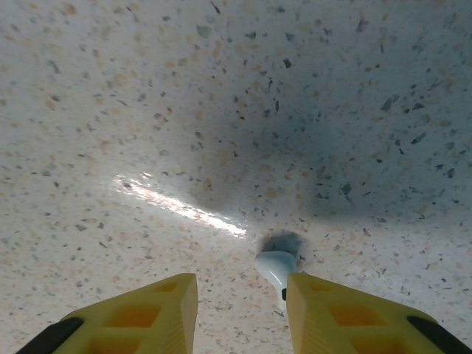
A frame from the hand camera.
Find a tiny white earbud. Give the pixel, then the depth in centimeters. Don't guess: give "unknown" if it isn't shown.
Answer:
(274, 266), 11.2 centimeters
